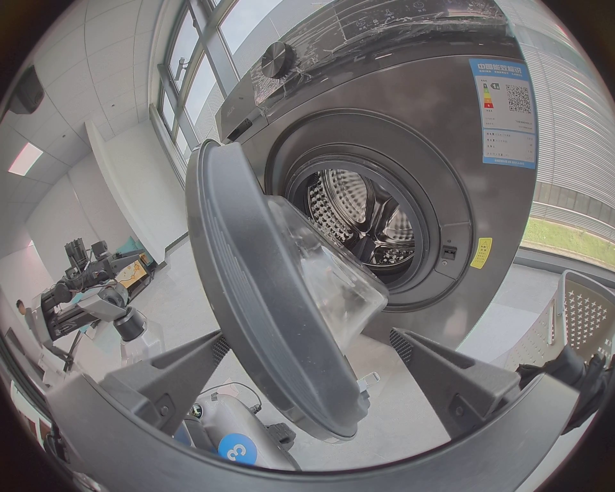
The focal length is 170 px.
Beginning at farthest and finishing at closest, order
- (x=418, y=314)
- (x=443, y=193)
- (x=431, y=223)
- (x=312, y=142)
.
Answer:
1. (x=418, y=314)
2. (x=312, y=142)
3. (x=431, y=223)
4. (x=443, y=193)

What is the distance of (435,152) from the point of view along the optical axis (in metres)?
0.14

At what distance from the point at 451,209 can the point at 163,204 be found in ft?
12.94

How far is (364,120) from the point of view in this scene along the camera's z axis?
6.70 inches

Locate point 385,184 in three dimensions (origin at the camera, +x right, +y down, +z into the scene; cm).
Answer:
(10.9, -8.6, 21.3)

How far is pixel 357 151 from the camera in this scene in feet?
0.68

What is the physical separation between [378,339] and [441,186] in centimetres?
54.8

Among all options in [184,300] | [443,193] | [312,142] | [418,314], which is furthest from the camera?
[184,300]

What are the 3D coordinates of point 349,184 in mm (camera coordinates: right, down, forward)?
(153, -223, 574)

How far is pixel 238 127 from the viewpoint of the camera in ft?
1.00

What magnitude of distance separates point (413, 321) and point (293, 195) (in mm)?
407

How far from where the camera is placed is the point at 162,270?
2.21 m

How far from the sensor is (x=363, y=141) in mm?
191

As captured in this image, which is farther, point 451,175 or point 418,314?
point 418,314

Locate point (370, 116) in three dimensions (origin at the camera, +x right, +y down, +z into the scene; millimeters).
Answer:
(75, -156, 162)

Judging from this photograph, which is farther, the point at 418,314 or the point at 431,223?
the point at 418,314

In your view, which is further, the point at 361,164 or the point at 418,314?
the point at 418,314

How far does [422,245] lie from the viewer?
0.23m

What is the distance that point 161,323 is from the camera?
3.602ft

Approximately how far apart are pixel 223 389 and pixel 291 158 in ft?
2.95

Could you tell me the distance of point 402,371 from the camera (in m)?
0.42

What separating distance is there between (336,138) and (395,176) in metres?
0.10

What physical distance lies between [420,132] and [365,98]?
74mm
